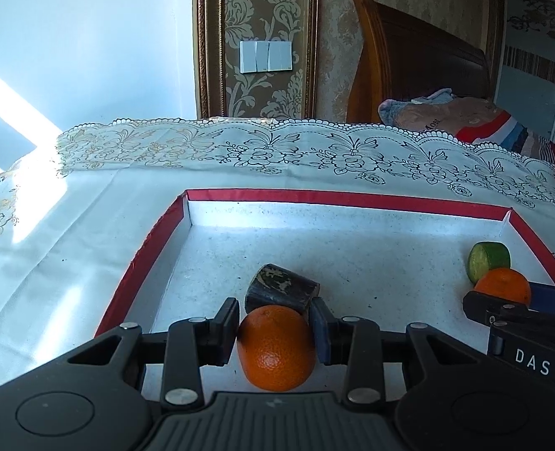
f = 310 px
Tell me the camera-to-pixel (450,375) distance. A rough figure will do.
6 centimeters
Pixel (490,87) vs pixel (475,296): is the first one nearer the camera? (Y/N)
N
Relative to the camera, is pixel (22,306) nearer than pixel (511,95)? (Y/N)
Y
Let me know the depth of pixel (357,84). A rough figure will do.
106 centimeters
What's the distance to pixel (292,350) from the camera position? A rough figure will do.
12 centimeters
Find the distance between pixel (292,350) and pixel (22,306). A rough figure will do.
21 centimeters
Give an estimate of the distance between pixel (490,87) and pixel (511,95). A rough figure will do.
92 centimeters
